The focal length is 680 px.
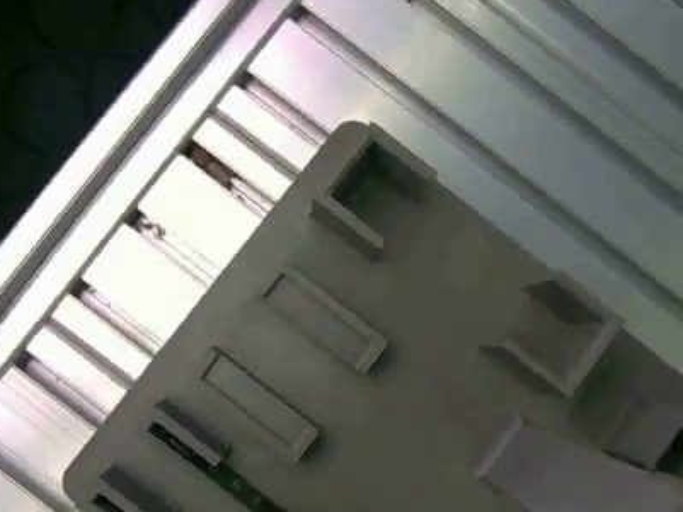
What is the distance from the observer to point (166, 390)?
0.936 feet

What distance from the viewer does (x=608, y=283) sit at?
31.1 cm

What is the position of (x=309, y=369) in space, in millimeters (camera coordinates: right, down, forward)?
(-14, 50, 290)

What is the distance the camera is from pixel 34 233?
0.298 m

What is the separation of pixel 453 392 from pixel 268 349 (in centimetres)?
8.3

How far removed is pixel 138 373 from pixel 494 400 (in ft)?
0.516

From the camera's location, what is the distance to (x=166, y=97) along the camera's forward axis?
31.3cm

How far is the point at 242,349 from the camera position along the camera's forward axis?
28.9 centimetres

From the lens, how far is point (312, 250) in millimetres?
296

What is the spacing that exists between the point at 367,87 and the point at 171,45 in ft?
0.297

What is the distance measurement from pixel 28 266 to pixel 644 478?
258 millimetres

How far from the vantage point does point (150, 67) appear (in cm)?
30.8

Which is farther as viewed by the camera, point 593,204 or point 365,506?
point 593,204

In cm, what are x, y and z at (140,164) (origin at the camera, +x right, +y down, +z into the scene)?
(-9.0, -4.1, 30.4)

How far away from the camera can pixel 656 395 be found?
11.72 inches

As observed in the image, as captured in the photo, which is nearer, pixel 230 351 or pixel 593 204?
pixel 230 351

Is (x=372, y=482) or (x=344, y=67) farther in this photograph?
(x=344, y=67)

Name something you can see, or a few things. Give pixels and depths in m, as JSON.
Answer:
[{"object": "grey fixture plate", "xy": [431, 398], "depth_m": 0.292}]
